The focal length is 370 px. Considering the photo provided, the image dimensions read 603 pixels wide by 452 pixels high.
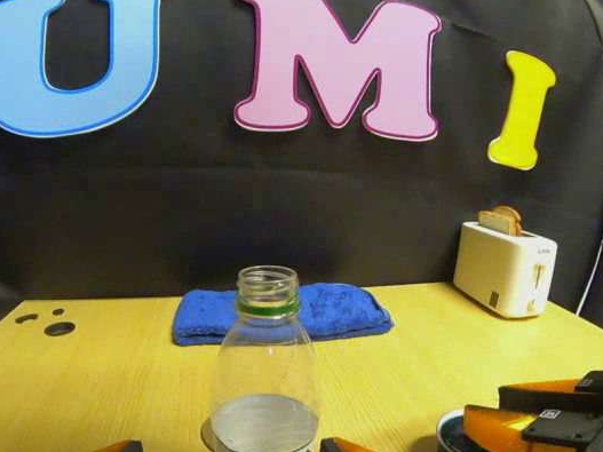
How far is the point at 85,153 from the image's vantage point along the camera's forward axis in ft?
1.557

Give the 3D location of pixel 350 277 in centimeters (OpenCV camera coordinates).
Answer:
(9.6, 11.0, 71.0)

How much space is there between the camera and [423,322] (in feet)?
1.947

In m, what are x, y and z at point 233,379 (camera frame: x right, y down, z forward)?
(-0.030, 0.080, 0.157)

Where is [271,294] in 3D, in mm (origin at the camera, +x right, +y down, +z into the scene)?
(-13, 35, 163)

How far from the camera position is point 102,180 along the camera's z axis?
1.643 feet

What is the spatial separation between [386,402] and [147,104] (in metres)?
0.538

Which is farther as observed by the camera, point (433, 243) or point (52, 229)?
point (433, 243)

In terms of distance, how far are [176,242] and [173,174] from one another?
5.10 inches

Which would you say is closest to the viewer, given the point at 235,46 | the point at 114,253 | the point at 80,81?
the point at 80,81

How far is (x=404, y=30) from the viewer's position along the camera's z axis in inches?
22.14

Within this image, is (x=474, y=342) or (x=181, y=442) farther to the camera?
(x=474, y=342)

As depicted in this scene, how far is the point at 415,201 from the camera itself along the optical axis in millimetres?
696

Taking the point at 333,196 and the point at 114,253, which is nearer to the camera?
the point at 114,253

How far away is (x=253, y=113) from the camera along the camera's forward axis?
53.3 centimetres

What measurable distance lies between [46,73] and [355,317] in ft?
2.054

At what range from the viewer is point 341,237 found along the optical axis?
671 millimetres

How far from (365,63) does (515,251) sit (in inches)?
17.67

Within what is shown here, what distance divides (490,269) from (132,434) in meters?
0.682

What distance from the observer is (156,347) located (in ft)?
1.486

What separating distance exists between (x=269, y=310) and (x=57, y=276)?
0.551 m

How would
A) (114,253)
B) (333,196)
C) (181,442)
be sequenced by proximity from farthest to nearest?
(333,196)
(114,253)
(181,442)

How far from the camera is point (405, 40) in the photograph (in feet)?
1.864
